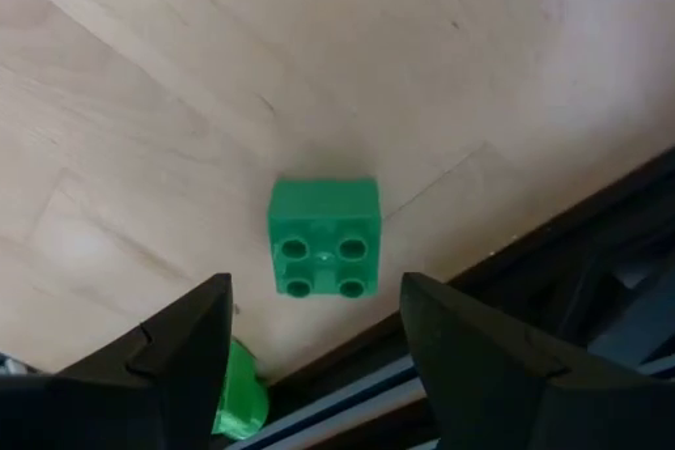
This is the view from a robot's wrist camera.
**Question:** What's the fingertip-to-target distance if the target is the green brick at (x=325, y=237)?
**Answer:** 16 mm, roughly.

